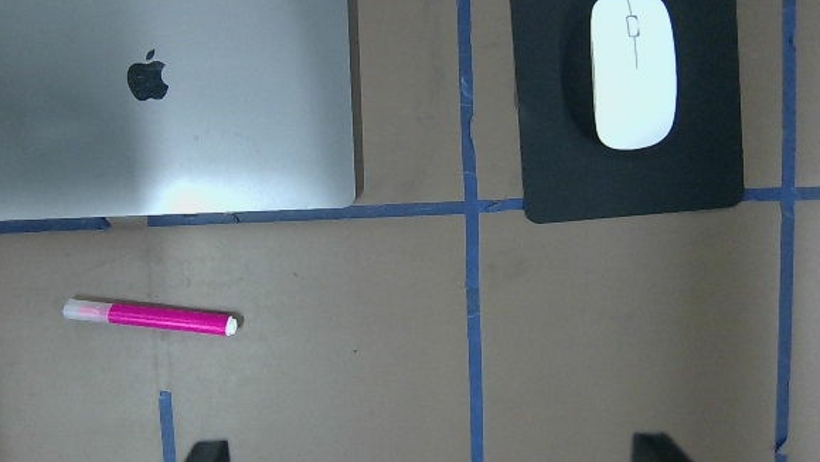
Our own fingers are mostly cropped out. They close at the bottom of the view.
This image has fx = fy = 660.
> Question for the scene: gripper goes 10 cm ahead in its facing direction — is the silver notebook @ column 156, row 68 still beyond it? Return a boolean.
True
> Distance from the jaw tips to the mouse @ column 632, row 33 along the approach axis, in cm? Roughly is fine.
Measured along the approach axis, the fingertips are short of the mouse @ column 632, row 33 by 32 cm.
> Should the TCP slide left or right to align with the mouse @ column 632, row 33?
In this image, the mouse @ column 632, row 33 sits on the gripper's right.
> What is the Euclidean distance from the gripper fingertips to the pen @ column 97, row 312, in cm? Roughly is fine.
The straight-line distance between the gripper tips and the pen @ column 97, row 312 is 41 cm.
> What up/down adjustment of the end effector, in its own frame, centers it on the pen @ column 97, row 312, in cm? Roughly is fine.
For the arm to point straight at the pen @ column 97, row 312, its up/down shift in the gripper frame is 5 cm down.
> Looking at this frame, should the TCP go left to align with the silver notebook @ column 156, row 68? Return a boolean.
True
